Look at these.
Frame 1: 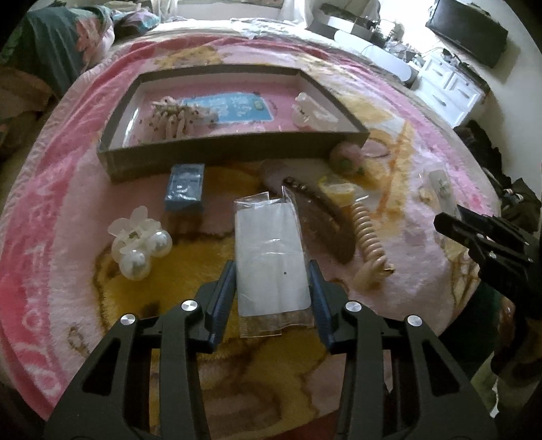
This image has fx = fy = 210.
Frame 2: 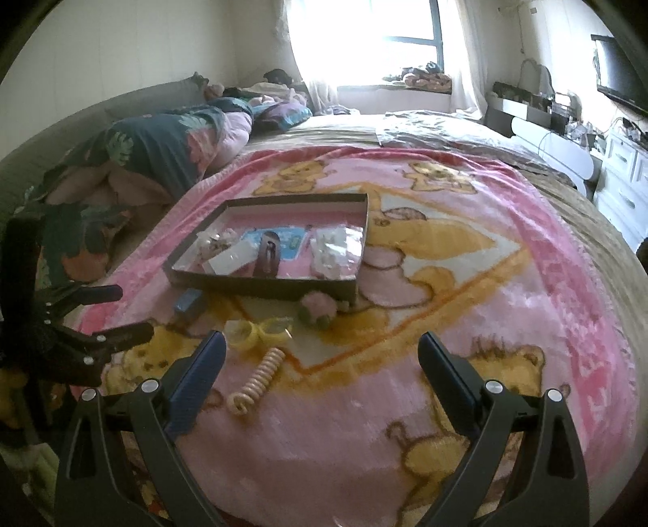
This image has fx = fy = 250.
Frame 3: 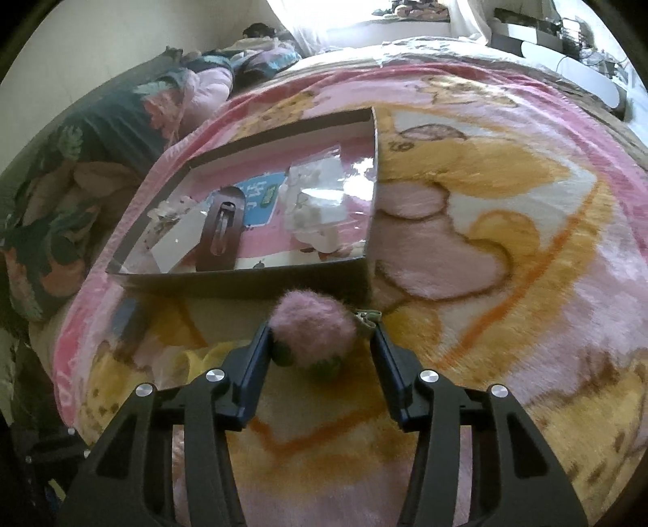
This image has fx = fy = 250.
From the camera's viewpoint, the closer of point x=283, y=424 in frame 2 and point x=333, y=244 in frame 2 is point x=283, y=424 in frame 2.
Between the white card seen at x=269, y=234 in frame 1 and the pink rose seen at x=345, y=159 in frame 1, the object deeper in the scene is the pink rose.
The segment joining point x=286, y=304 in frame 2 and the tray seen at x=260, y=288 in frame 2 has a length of 39 millimetres.
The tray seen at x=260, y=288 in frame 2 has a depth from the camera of 300 millimetres.
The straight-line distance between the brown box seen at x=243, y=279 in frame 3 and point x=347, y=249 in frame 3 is 72 millimetres.
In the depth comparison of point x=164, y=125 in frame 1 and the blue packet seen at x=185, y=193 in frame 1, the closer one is the blue packet seen at x=185, y=193 in frame 1.
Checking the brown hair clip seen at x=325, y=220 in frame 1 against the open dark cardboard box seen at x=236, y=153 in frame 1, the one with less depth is the brown hair clip.
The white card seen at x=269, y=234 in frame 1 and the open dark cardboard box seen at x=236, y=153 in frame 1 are 103 millimetres apart.
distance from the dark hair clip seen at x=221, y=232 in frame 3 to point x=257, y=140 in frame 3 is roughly 177 millimetres
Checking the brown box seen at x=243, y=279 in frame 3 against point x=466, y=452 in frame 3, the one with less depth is point x=466, y=452 in frame 3.
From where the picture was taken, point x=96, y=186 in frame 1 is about 158 millimetres away.
